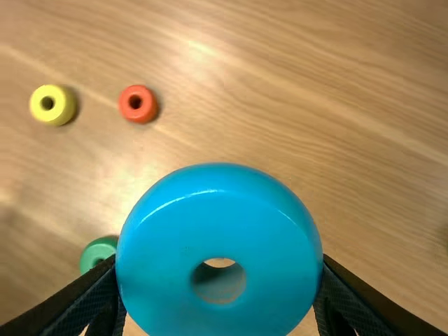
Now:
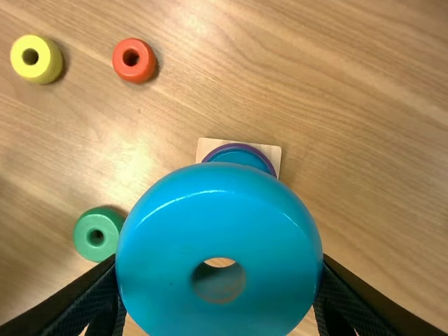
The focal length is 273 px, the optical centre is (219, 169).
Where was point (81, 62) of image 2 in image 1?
[92, 106]
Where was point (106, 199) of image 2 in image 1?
[111, 230]
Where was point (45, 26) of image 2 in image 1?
[61, 77]
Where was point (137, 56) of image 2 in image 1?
[141, 100]
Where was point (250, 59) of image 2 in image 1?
[241, 100]
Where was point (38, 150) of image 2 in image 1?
[50, 184]
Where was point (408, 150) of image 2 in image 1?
[389, 178]
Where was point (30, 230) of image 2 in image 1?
[39, 260]
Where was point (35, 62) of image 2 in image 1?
[51, 108]
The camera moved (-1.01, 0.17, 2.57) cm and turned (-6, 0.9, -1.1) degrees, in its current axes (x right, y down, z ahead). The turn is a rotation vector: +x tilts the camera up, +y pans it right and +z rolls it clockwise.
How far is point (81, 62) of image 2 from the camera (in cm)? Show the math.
Match in image 1: (92, 106)
Lens distortion: small
Without the rotation = (92, 106) rotated by (6, -0.9, 1.1) degrees = (84, 72)
Parallax in y = 72 - 62 = 10 px
Pixels from centre = 72 - 169 = -97 px
Depth = (focal length * move down - pixels from centre * move ahead) / parallax = (273 * 0.17 - (-97) * 2.57) / 10 = (46.41 - (-249.29)) / 10 = 295.7 / 10 = 29.6 cm
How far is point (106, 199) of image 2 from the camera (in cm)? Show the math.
Match in image 1: (111, 230)
Lens distortion: small
Without the rotation = (111, 230) rotated by (6, -0.9, 1.1) degrees = (107, 199)
Parallax in x = 107 - 106 = 1 px, too small to triangulate
Depth by eye ≈ 29.9 cm
